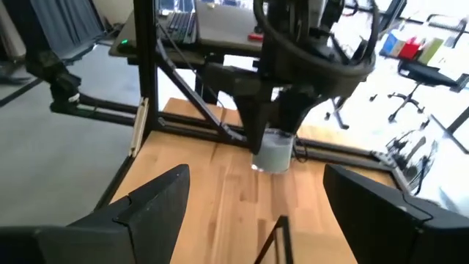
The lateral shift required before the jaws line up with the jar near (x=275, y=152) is 0.032 metres to the right.
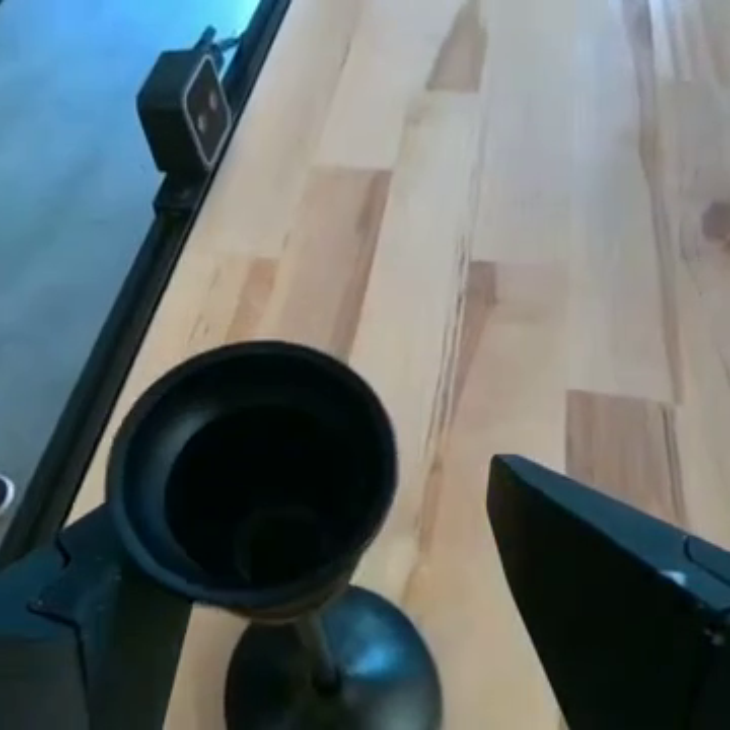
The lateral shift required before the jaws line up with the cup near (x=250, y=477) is 0.017 metres to the left.
